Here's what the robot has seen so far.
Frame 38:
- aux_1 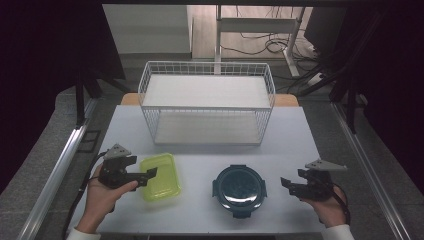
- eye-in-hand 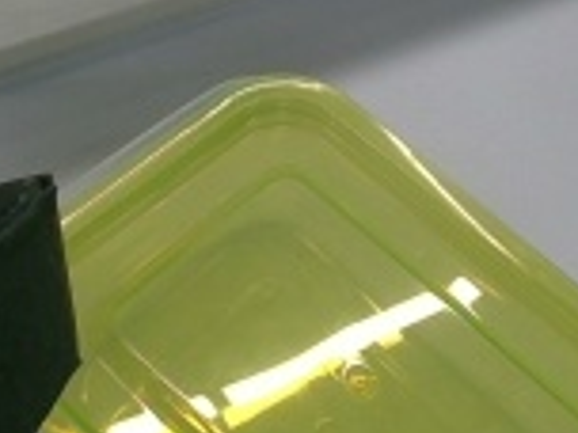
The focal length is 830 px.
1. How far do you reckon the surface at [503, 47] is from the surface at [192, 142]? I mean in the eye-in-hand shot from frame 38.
14.9 centimeters
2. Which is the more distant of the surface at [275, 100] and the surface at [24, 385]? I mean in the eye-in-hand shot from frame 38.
the surface at [275, 100]
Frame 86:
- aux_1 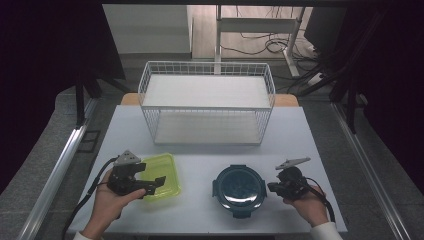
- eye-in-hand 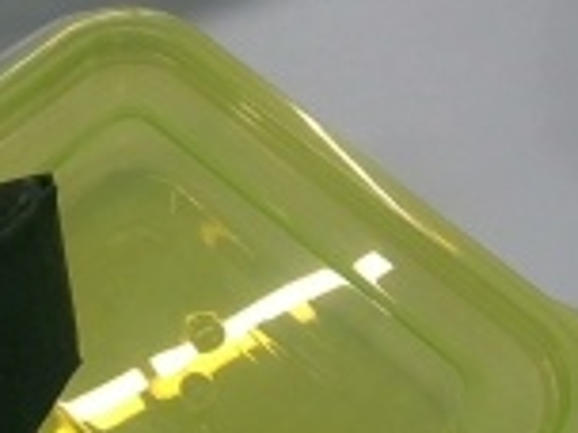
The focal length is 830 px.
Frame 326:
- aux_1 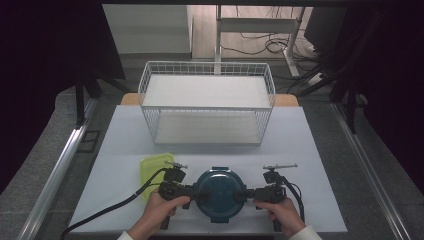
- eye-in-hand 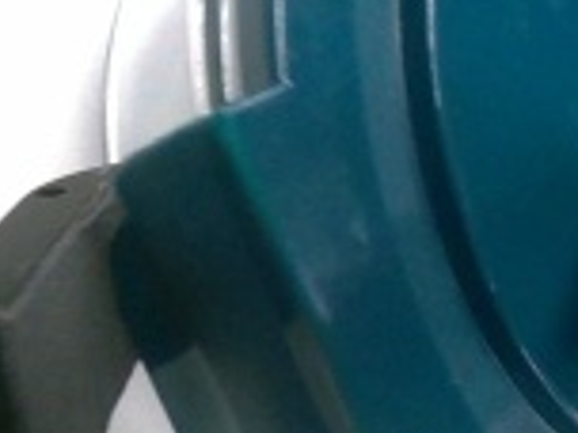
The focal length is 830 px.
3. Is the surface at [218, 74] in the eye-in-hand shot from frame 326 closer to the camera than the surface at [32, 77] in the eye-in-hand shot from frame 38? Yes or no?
yes
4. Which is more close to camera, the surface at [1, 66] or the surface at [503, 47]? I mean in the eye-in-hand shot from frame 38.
the surface at [1, 66]
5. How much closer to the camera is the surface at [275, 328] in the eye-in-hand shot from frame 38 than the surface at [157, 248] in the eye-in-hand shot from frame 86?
3.9 centimeters
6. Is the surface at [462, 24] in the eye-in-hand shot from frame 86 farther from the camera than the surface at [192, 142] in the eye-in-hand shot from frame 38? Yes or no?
yes
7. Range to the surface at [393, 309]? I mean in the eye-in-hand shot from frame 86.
22.9 centimeters
